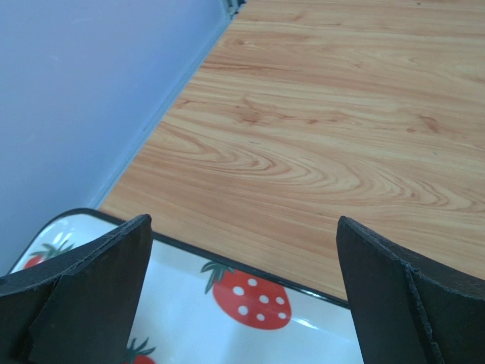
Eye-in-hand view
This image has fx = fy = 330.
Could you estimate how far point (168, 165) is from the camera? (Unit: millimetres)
It's roughly 359mm from the lens.
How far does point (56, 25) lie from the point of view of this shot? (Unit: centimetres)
I'd say 31.3cm.
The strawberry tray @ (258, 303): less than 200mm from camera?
no
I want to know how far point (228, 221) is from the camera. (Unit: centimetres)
Approximately 30.6cm.
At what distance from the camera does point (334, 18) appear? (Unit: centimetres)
It's about 44.2cm away.
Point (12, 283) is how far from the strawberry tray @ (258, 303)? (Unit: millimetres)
I get 207mm.
